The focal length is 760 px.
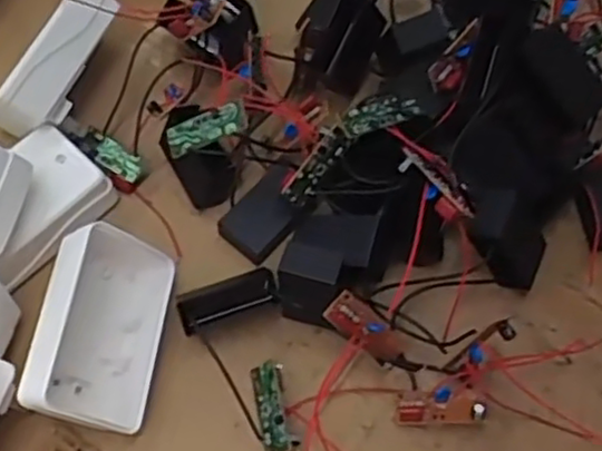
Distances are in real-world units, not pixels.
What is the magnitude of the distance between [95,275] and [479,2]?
29.3 centimetres

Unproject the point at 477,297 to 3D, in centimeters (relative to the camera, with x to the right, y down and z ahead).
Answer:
(9.3, 3.8, 40.3)

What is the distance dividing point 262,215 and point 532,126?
14.5 centimetres

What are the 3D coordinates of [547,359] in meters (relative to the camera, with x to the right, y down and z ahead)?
(0.123, 0.066, 0.382)

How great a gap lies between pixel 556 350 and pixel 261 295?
0.151 meters

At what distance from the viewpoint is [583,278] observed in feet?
1.330

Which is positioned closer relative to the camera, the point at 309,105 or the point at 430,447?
the point at 430,447

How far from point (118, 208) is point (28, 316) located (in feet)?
0.244

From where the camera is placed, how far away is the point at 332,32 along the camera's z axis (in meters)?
0.436

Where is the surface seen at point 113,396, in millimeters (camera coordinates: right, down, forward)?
(-92, 84, 372)

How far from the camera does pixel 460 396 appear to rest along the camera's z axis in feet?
1.206

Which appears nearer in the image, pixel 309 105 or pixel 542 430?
pixel 542 430

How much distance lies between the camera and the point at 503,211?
372mm

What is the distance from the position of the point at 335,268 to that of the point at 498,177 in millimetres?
102

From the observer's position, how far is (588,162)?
0.395 meters

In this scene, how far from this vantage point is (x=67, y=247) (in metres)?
0.367

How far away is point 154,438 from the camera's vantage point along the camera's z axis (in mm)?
370

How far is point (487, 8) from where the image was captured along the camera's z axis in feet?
1.605

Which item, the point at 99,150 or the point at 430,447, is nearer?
the point at 430,447

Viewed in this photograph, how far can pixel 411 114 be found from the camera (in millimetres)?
401

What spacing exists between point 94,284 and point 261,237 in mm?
88
